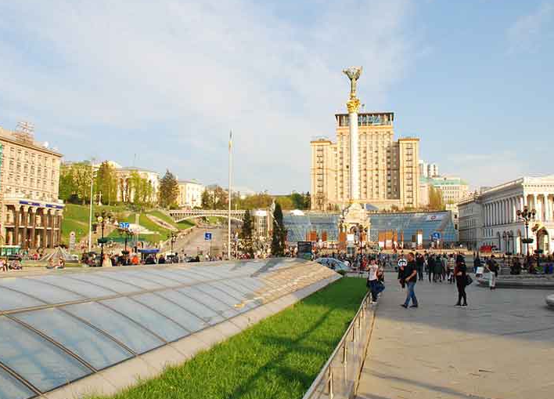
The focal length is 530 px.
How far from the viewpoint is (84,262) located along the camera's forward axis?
45.4 meters

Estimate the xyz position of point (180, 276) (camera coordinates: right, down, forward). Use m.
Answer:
(-2.53, 2.02, 14.25)

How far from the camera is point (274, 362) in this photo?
7969 millimetres

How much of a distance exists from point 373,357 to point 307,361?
2409 mm

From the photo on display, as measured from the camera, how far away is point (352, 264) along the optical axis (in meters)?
54.2

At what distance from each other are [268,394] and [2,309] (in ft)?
11.2

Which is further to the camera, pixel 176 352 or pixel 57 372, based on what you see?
pixel 176 352

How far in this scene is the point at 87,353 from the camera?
21.9 feet

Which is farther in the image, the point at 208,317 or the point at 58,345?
the point at 208,317

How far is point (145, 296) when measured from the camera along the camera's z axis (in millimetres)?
10307

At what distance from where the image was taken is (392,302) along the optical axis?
20570 millimetres

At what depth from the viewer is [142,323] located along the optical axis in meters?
8.69

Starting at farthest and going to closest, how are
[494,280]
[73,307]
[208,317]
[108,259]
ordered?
[108,259]
[494,280]
[208,317]
[73,307]

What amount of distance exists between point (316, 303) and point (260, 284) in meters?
1.92

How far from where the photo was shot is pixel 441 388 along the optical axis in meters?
7.65

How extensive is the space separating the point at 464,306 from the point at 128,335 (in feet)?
45.6

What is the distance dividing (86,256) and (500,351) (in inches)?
1699

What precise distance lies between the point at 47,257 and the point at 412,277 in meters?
47.6

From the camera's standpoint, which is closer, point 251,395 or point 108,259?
point 251,395

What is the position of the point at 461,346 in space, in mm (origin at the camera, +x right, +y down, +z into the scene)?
(3784, 3023, 10824)

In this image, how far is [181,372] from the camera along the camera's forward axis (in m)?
7.24

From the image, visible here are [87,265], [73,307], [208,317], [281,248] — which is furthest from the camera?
[281,248]

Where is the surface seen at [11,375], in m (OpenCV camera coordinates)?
(-2.59, 1.71, 5.42)
